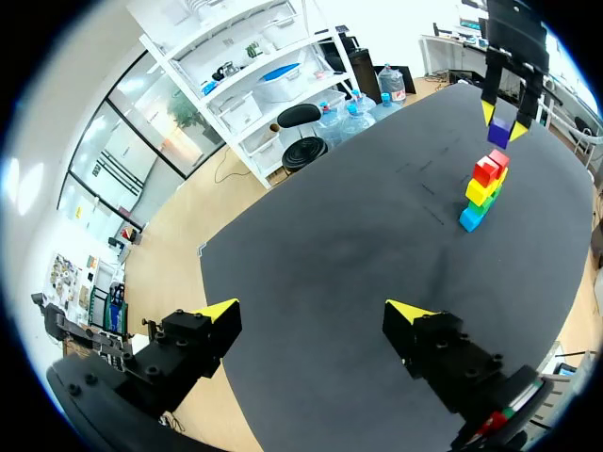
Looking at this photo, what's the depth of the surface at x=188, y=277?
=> 1.624 m.
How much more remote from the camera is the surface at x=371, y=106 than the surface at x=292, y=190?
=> 0.711 m.
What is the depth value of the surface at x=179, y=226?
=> 2.149 m.
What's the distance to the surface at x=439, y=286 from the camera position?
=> 0.247 m.
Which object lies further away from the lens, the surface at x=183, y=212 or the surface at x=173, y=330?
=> The surface at x=183, y=212.
